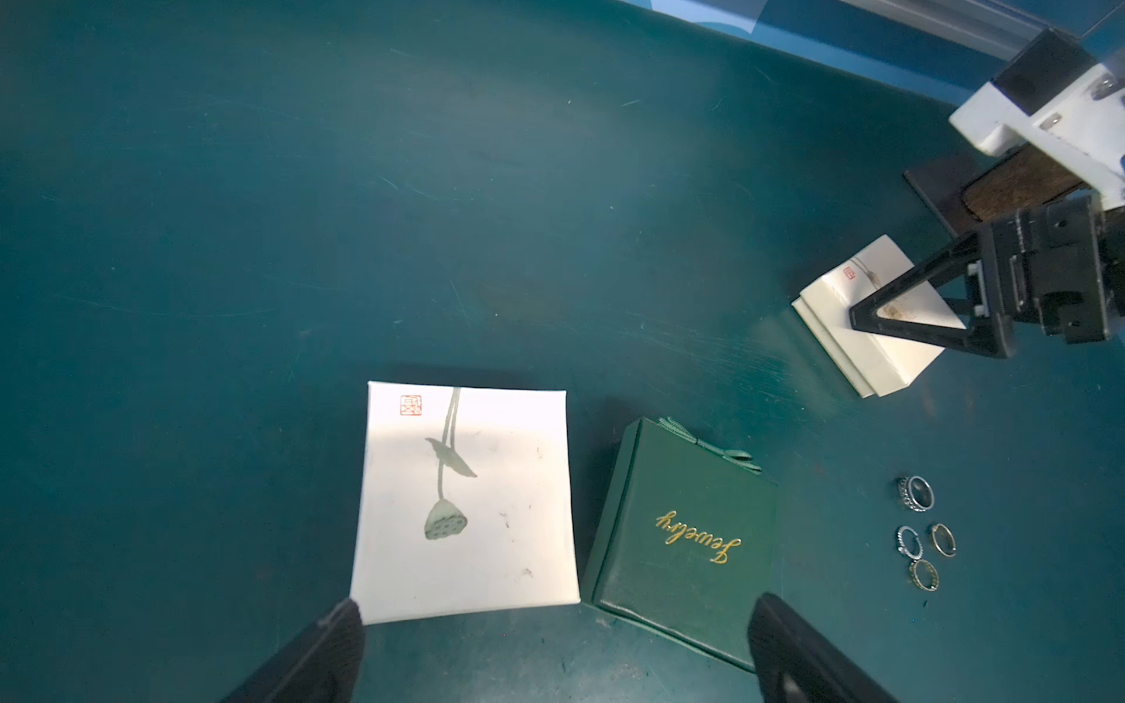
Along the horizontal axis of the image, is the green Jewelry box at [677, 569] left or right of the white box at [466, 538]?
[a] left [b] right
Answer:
b
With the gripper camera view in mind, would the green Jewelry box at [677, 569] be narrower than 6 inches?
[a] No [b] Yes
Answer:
b
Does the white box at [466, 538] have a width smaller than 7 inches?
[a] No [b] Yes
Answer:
b
